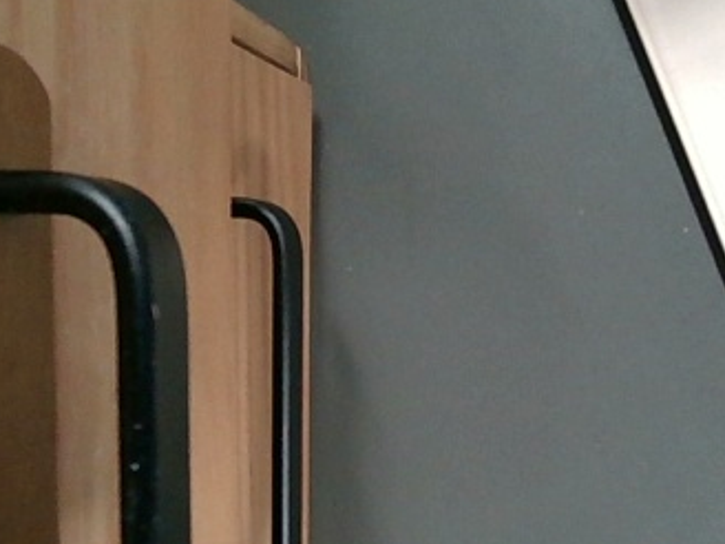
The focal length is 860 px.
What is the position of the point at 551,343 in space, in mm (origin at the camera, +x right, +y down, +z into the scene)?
(89, 34, 392)

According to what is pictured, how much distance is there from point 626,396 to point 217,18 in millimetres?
239

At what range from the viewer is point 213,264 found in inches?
11.23

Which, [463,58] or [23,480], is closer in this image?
[23,480]

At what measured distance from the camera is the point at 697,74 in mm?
367

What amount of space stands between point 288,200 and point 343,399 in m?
0.106

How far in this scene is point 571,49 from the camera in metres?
0.384

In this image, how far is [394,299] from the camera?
412 millimetres

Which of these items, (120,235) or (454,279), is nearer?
(120,235)

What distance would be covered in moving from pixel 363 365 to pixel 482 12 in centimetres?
17.7

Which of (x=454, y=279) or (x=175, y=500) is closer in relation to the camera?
(x=175, y=500)

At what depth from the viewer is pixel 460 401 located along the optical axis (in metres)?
0.405

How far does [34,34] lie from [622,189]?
10.43 inches

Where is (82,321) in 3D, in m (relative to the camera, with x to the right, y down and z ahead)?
(-0.063, 0.011, 0.198)

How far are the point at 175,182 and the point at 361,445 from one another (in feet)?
0.666

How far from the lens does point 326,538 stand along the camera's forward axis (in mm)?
428

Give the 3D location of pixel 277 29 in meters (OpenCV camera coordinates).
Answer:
(-0.037, -0.108, 0.386)

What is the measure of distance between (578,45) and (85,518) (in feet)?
0.967

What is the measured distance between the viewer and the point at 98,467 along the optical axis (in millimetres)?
198

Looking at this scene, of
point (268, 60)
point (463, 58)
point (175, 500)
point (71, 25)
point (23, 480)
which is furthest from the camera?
point (463, 58)

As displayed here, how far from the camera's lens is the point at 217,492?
28.4cm

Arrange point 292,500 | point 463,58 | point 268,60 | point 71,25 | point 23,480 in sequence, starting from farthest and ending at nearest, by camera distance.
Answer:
point 463,58 > point 268,60 > point 292,500 > point 71,25 > point 23,480

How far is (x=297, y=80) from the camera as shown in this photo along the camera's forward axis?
1.264 ft
